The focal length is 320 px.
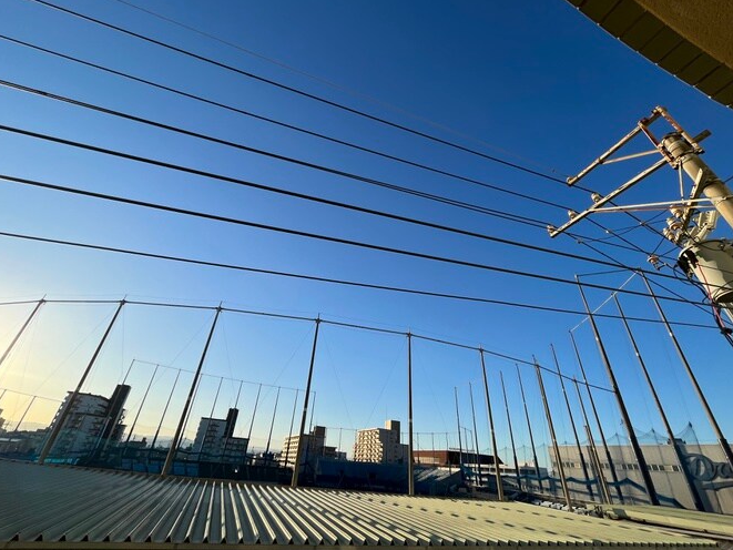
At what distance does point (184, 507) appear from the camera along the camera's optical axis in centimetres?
1217

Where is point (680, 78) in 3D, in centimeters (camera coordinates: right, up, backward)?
(301, 190, -316)

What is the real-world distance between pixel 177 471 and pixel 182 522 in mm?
42483

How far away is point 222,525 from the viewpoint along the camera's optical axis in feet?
33.1

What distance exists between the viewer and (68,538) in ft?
24.9

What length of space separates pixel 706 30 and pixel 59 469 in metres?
35.0

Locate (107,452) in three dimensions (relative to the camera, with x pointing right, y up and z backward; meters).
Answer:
(-29.92, -20.36, -36.86)

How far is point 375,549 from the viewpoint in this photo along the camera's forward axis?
9.49m

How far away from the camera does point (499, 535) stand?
12.3 metres

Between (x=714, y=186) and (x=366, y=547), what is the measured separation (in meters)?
13.2

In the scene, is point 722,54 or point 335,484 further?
point 335,484

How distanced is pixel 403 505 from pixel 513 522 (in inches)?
237

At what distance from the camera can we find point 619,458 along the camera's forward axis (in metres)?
49.5

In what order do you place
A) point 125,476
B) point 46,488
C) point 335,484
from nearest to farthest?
point 46,488 < point 125,476 < point 335,484

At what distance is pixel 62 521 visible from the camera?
8.84 meters

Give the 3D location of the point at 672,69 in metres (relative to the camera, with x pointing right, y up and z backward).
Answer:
(2.89, 1.95, -3.10)

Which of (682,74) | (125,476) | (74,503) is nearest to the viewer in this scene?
(682,74)

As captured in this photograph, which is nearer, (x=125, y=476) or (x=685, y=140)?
(x=685, y=140)

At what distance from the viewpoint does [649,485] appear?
2673 cm

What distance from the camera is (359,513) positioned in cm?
1394

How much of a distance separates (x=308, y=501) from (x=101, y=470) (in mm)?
18531

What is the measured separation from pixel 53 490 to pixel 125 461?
3344 centimetres
